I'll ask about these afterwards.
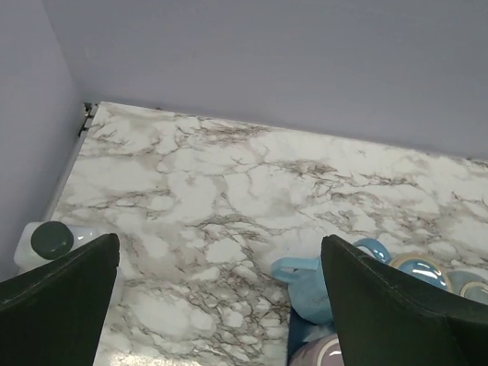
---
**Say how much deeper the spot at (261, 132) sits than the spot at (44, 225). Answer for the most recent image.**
32.3 centimetres.

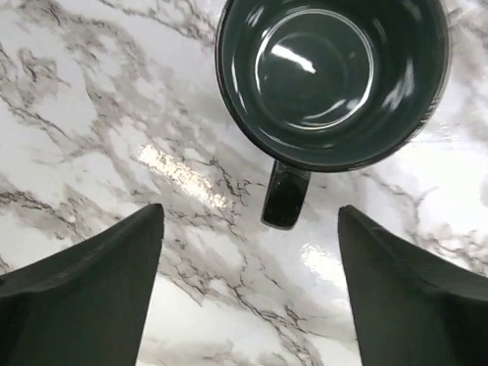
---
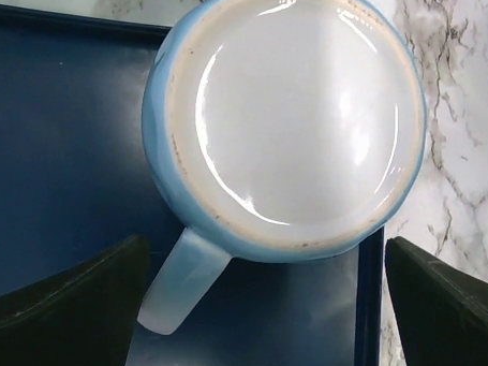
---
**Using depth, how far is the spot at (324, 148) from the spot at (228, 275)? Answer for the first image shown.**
29.4 centimetres.

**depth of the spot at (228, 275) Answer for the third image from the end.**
51.4 centimetres.

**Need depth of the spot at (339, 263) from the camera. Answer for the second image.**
25.2 centimetres.

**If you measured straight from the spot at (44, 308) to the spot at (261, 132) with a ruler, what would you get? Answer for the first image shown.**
59.1 centimetres.

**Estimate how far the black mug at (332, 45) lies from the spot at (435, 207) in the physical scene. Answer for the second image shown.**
12.1 centimetres.

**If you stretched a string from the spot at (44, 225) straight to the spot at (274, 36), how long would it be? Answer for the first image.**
39.1 centimetres.

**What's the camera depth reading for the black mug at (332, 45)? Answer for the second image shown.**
21.6 centimetres.

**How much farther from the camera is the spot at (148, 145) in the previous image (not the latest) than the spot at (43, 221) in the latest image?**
5.8 centimetres.

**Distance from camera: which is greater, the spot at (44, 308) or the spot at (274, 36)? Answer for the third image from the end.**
The spot at (274, 36).

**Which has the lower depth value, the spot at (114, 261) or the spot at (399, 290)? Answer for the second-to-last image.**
The spot at (399, 290).

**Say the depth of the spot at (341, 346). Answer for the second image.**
26.4 centimetres.

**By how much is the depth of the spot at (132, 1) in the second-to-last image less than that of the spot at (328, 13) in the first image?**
26.1 centimetres.

